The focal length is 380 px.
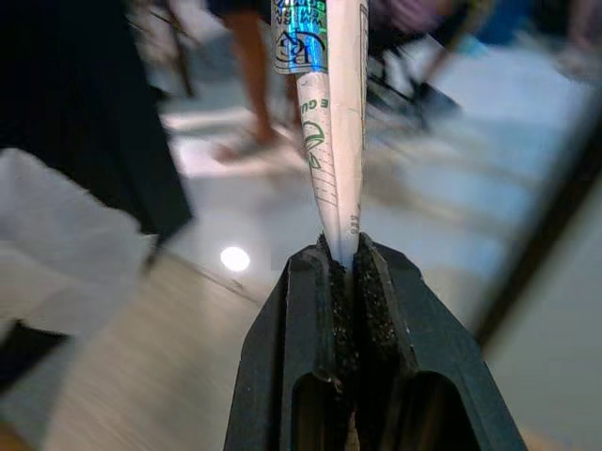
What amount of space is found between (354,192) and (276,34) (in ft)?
0.159

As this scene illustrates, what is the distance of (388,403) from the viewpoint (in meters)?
0.062

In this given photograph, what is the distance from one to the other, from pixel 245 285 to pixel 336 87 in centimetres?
94.5

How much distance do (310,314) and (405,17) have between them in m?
1.340

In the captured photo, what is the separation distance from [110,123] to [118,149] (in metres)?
0.059

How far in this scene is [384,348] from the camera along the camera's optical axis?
2.47 inches

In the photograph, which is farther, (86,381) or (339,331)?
(86,381)

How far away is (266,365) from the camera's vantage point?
62mm

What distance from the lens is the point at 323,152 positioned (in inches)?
3.74

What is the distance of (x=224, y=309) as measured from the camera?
957 mm

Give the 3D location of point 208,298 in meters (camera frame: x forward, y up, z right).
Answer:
(0.983, -0.190, -0.241)

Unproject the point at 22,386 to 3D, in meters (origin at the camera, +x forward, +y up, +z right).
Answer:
(0.854, -0.361, -0.624)

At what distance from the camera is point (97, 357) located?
893 millimetres

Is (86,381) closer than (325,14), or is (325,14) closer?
(325,14)

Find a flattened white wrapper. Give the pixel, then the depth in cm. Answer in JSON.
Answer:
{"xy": [329, 94], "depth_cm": 9.7}

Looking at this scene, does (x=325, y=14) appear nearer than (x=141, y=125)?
Yes

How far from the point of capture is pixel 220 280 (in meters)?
1.026

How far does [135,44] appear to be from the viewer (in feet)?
2.736
